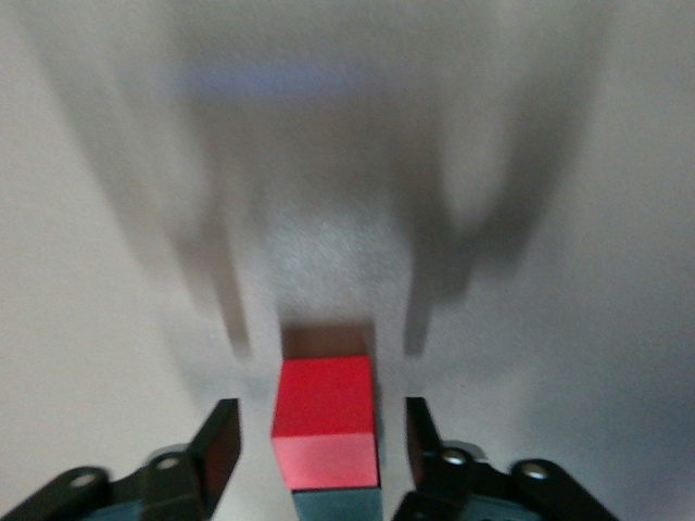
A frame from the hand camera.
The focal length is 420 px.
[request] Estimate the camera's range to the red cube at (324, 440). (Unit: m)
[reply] 0.139 metres
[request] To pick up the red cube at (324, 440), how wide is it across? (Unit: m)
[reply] 0.034 metres
